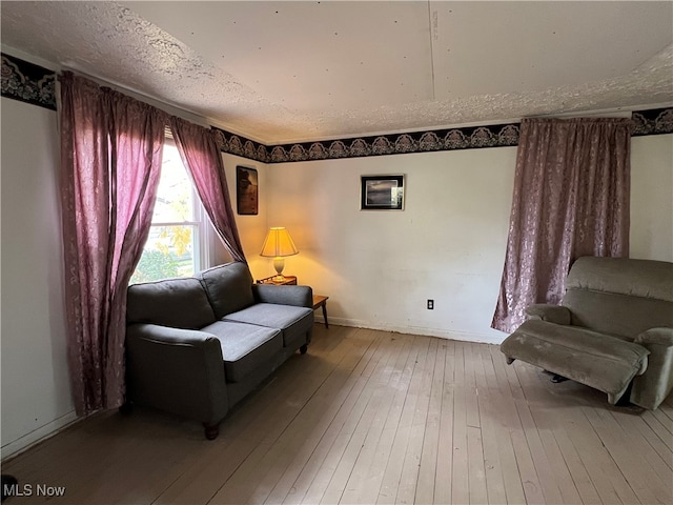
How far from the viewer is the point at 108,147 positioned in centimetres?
207

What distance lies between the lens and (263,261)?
402 centimetres

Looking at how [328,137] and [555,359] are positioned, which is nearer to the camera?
[555,359]

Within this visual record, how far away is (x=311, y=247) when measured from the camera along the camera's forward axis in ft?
13.1

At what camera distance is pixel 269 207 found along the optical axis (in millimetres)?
4117

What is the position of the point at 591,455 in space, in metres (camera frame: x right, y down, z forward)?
(1.41, 1.12, 1.77)

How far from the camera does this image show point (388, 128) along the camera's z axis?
345 cm

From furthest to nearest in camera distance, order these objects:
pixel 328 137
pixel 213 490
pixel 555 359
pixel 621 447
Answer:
pixel 328 137
pixel 555 359
pixel 621 447
pixel 213 490

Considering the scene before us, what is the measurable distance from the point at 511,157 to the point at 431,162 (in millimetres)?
750

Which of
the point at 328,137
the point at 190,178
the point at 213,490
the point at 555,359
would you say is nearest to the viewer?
the point at 213,490

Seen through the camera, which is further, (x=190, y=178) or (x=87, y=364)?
(x=190, y=178)

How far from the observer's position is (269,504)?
4.82ft

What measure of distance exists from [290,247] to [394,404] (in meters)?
1.97

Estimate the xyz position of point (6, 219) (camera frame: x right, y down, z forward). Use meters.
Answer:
(-1.77, -0.18, 1.71)

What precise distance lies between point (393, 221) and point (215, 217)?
1.89 meters

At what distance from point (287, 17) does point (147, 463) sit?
2356 millimetres

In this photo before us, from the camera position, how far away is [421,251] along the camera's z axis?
3.52 meters

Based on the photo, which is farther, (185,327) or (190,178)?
(190,178)

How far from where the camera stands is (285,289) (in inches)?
124

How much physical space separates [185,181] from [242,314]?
52.0 inches

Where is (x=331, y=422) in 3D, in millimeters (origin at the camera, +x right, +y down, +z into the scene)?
(-31, 1103, 2070)

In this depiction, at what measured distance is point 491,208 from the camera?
126 inches

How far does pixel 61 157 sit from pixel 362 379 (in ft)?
8.35
